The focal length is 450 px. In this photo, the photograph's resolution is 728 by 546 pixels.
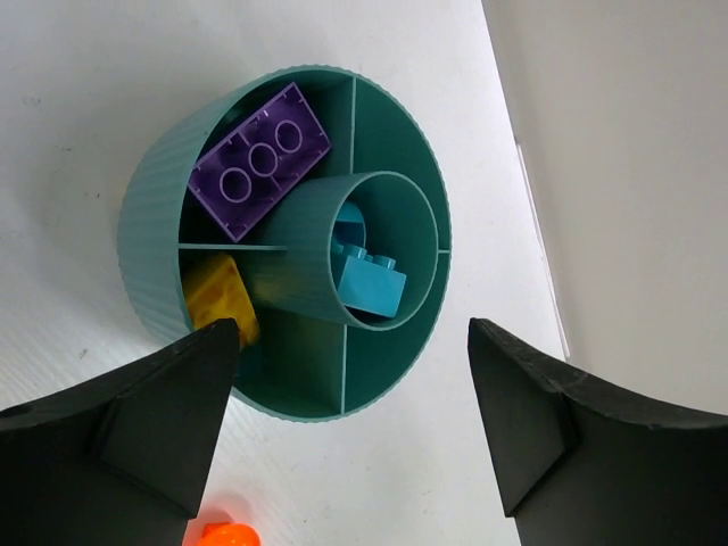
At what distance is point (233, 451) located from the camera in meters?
0.27

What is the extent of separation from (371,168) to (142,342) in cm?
14.9

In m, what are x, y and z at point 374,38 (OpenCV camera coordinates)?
(0.006, -0.175, 0.320)

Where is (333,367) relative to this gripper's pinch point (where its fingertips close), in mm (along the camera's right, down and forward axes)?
(-9, 23, 50)

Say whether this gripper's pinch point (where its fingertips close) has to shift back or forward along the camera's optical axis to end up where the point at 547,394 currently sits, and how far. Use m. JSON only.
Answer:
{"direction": "back", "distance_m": 0.067}

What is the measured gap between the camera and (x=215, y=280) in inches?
7.10

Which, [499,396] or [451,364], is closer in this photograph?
[499,396]

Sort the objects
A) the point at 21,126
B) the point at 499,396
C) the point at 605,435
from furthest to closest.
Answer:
the point at 21,126
the point at 499,396
the point at 605,435

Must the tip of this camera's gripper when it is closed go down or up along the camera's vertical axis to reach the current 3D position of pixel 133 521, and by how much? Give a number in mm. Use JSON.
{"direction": "down", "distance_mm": 30}

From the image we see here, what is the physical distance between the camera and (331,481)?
326 mm

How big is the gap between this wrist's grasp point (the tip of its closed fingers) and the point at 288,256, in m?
0.04

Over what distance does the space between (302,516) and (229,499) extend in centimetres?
6.5

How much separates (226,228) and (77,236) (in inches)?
3.49

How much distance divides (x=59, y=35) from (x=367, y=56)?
19.2cm

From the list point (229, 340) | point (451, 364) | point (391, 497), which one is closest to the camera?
point (229, 340)

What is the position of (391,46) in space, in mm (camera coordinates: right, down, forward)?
(19, -176, 333)

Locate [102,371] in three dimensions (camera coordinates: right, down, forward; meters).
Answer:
(-0.129, 0.045, 0.215)

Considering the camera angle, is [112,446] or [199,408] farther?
[199,408]

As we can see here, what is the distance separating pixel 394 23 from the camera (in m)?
0.33

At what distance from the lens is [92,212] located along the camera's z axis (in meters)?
0.21

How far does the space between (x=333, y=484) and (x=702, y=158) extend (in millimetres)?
421

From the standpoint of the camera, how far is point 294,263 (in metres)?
0.17

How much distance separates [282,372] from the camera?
0.22 meters

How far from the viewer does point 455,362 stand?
16.81 inches

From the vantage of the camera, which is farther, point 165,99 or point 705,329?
point 705,329

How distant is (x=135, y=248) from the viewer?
0.565 ft

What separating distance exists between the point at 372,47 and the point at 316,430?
277 mm
